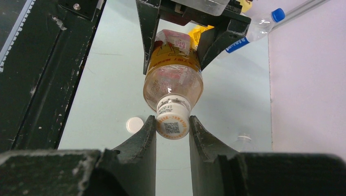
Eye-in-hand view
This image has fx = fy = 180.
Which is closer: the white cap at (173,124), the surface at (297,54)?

white cap at (173,124)

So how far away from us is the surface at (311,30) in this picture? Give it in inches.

27.6

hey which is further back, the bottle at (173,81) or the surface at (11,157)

bottle at (173,81)

